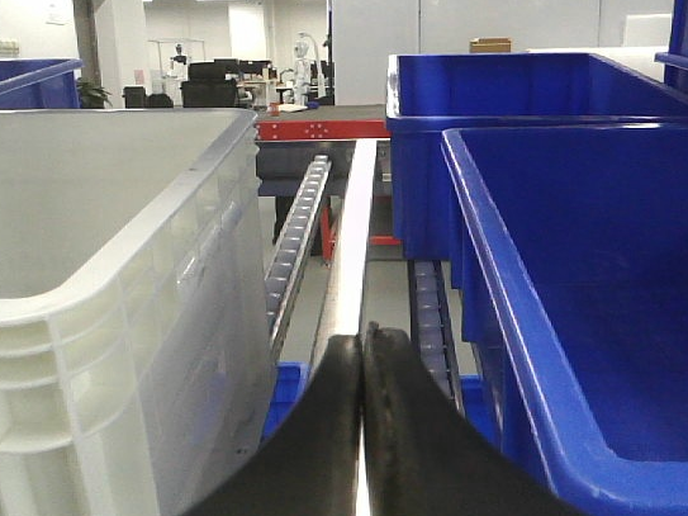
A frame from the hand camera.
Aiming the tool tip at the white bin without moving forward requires 4 inches left and 3 inches down.
